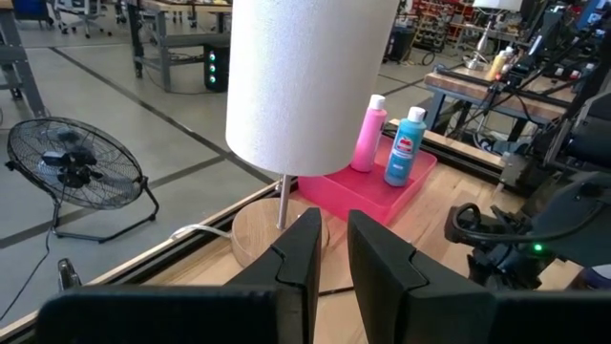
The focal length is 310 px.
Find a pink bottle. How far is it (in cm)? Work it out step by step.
Location: (361, 163)
Endpoints: (360, 170), (382, 96)
Span in pixels = √((382 − 360)² + (170 − 96)²) = 77 px
Real span ≈ 16.3 cm
Distance from the camera = focal length × real span / span in pixels = 310 × 16.3 / 77 = 65.6 cm
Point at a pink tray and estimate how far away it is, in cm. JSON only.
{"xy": [342, 191], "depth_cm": 51.1}
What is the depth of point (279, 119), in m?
0.287
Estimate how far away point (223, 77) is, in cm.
370.0
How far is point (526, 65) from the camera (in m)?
1.608
